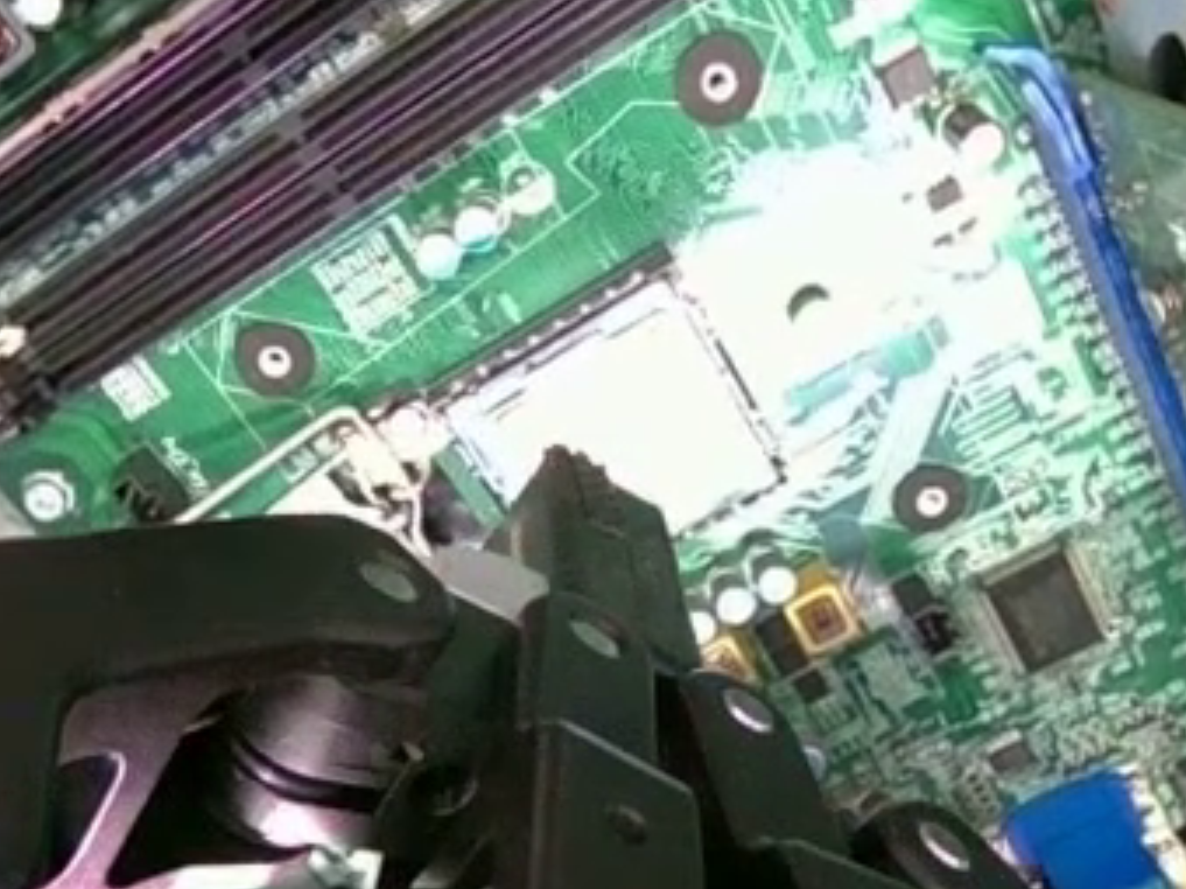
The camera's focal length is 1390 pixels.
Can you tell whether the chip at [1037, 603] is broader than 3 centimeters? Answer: nope
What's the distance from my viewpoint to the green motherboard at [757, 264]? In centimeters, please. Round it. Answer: Around 20 centimeters.
